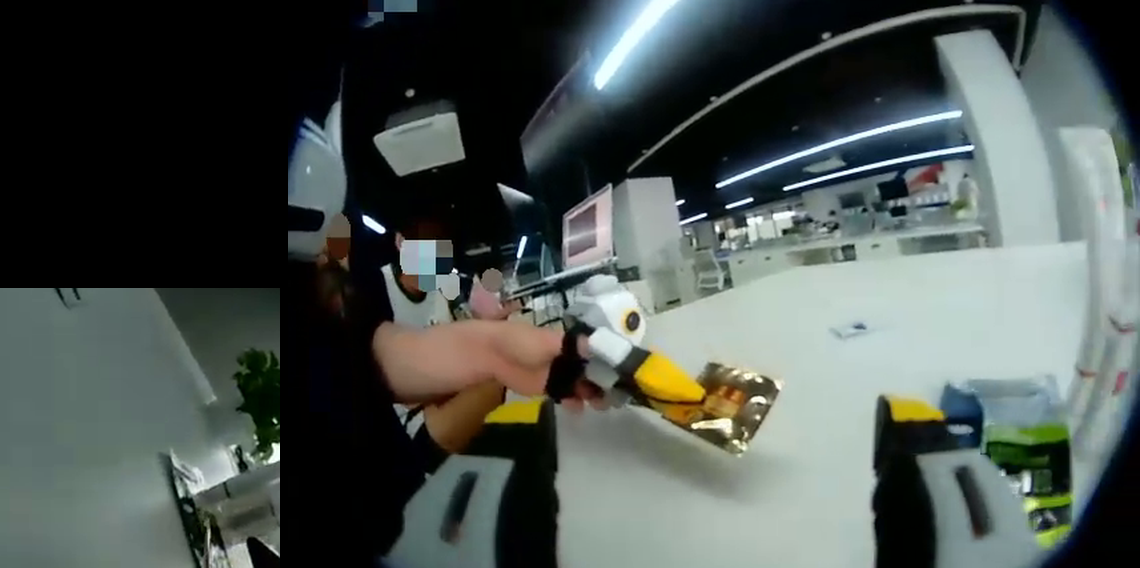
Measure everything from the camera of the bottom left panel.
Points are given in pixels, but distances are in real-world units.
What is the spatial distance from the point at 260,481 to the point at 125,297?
1.266 feet

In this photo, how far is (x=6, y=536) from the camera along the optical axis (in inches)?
3.89

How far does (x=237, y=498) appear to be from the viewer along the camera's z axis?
379mm

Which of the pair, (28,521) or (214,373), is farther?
(214,373)

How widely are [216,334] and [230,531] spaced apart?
8.392 feet

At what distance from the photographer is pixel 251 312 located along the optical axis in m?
2.56

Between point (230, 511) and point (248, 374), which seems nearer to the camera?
point (230, 511)

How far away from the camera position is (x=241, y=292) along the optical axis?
2.67 m

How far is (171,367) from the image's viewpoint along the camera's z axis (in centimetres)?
63.9

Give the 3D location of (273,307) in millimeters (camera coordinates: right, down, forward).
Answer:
(1226, -1204, 2473)

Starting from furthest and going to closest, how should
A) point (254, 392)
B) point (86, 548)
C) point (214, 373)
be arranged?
point (214, 373)
point (254, 392)
point (86, 548)

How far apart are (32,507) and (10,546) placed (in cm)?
2.4

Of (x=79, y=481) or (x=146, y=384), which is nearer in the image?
(x=79, y=481)

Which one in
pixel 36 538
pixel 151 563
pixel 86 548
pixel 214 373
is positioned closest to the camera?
pixel 36 538

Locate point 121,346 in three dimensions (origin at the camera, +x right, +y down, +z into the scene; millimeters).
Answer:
(-25, -97, 345)

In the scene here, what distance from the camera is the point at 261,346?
2407 mm

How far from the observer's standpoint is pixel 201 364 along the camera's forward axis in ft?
8.51

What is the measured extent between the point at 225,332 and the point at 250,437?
1.98 meters

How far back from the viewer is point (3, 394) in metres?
0.13

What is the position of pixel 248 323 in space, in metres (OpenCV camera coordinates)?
(0.981, -1.018, 2.530)

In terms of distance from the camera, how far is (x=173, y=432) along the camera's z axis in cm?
40.7

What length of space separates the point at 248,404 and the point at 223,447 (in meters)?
0.20

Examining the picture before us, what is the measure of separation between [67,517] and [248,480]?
0.30 meters
